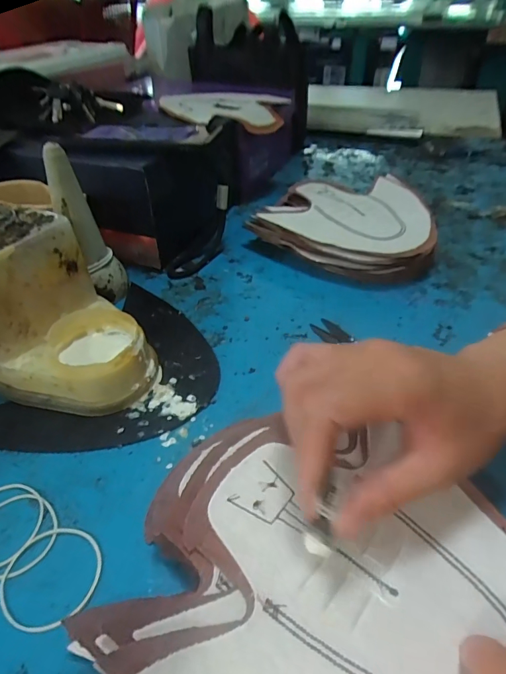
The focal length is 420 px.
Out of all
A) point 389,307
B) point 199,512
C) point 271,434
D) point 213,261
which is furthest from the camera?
point 213,261

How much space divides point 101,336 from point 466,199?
1.807 feet

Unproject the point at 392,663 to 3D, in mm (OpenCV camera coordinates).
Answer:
(58, 135, 174)

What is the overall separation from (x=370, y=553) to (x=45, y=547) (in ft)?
0.598

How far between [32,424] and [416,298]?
36.5 centimetres

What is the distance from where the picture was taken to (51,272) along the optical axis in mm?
324

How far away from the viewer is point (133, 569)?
0.774 ft

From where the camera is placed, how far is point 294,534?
213 millimetres

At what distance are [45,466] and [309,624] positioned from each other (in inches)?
7.81

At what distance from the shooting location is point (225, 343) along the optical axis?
0.379 metres

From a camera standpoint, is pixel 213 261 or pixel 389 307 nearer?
pixel 389 307

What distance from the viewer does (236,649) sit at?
177 mm

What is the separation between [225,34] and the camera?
0.803 m

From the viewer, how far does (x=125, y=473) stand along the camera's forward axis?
280 millimetres

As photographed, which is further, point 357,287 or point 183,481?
point 357,287

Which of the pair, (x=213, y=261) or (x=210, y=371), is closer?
(x=210, y=371)

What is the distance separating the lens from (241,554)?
0.206m

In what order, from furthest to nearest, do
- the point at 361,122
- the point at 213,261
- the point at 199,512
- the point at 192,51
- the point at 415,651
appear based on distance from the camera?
the point at 361,122 → the point at 192,51 → the point at 213,261 → the point at 199,512 → the point at 415,651

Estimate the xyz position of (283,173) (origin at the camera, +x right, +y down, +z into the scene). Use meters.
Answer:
(0.051, -0.269, 0.696)

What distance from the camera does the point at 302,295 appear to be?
17.18 inches

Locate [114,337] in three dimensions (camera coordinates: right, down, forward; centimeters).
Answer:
(-11.5, 0.1, 34.9)

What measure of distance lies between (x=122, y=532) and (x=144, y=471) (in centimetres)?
4.0

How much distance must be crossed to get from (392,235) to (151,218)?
25.3 cm
